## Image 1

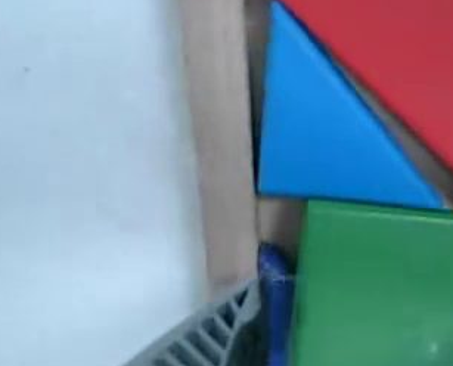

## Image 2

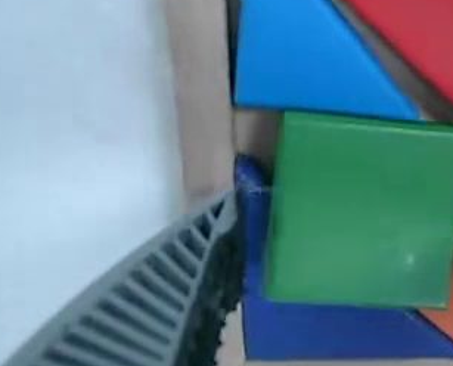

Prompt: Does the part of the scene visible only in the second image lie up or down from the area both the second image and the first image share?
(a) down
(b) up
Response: a

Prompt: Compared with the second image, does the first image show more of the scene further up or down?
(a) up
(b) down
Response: a

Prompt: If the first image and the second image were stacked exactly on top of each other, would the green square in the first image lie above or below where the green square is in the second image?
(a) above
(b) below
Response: b

